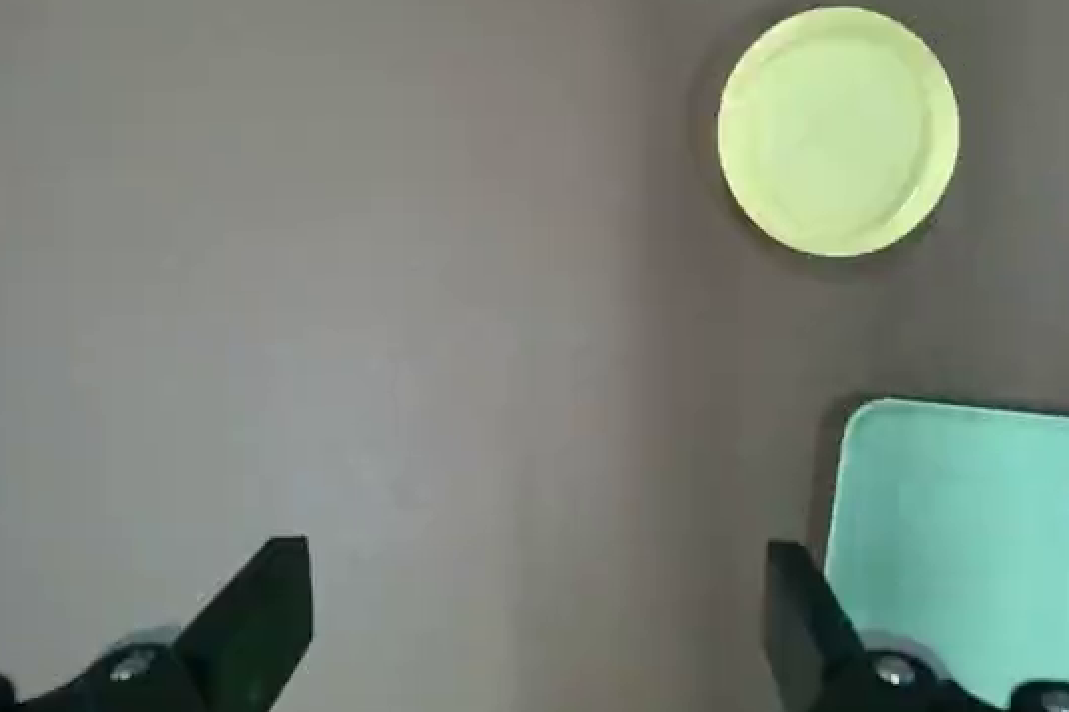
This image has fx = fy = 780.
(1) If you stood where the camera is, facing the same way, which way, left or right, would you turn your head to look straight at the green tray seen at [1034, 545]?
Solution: right
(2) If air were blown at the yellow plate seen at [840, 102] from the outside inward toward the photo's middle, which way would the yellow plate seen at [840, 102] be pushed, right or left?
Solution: left
